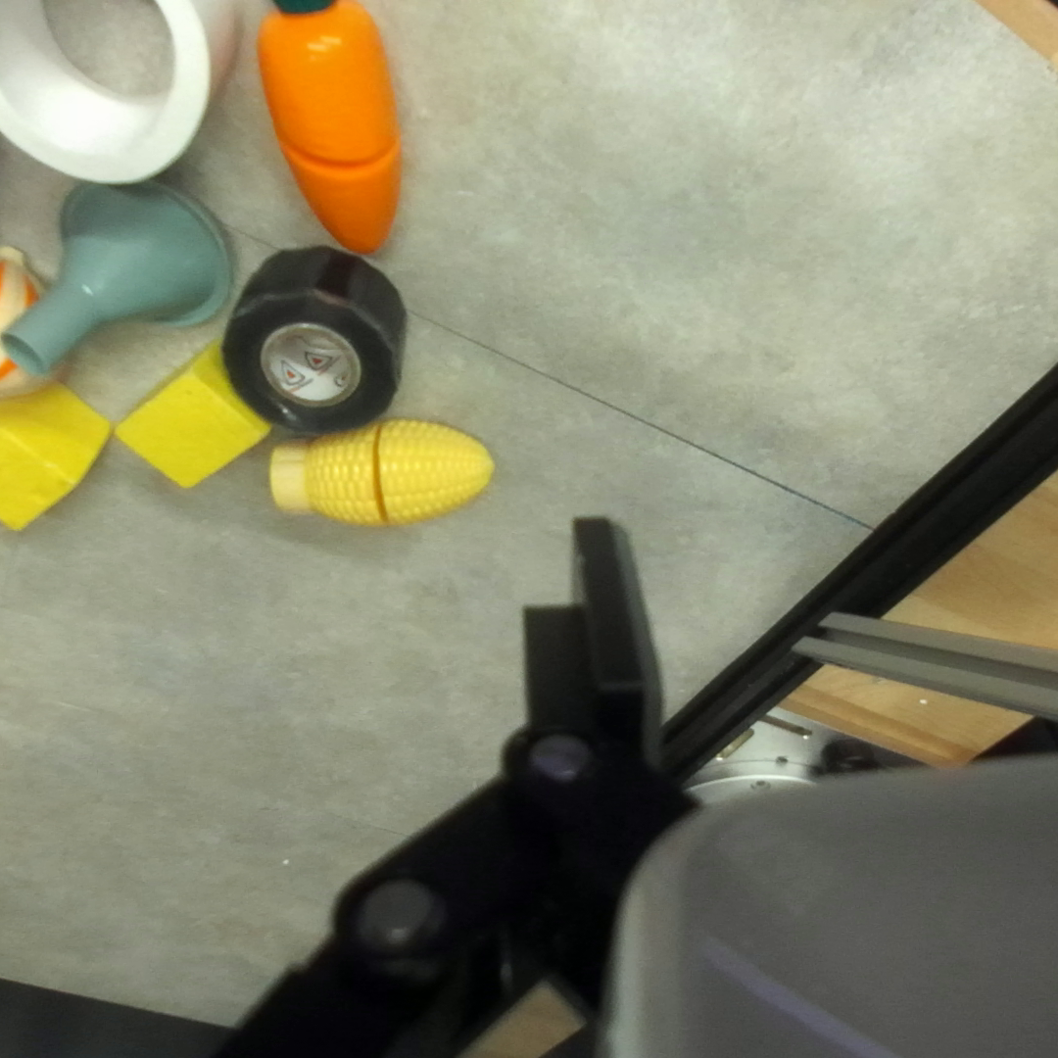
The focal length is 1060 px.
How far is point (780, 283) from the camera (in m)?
0.35
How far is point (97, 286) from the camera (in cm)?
32.1
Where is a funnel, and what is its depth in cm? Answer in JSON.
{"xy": [142, 240], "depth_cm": 32.3}
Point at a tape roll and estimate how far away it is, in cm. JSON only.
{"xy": [318, 321], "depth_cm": 32.4}
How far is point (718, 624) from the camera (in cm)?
46.4
